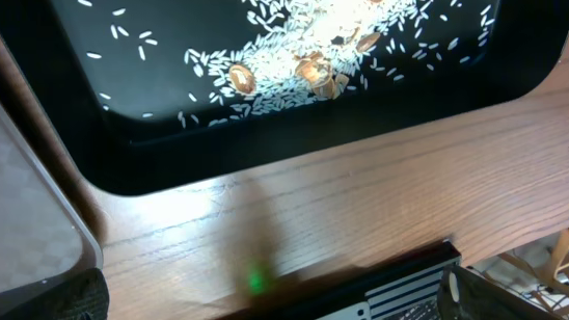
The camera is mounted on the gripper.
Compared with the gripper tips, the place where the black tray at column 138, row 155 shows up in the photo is higher.
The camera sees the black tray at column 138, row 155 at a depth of 8.0 in.
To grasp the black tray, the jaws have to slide left.
